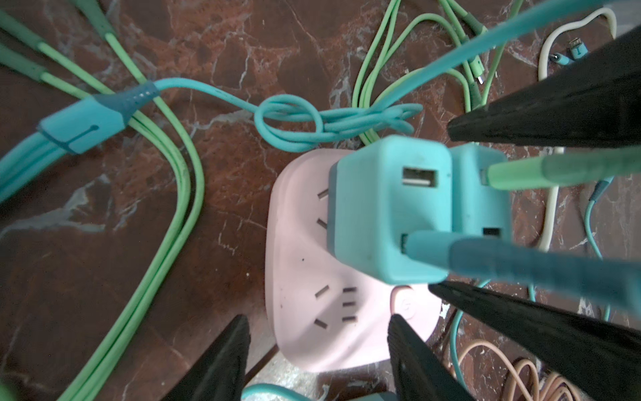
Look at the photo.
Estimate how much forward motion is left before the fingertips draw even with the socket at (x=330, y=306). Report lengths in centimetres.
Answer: ~1.0 cm
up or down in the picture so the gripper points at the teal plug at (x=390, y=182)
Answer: up
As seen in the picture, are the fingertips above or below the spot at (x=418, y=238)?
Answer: below
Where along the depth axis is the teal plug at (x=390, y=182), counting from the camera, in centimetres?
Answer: ~6.2 cm
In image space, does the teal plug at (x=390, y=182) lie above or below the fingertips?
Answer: above
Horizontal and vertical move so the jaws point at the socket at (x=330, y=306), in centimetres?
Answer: 0.7 cm right, 0.0 cm up
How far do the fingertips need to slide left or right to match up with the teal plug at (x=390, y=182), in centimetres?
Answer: 2.1 cm right
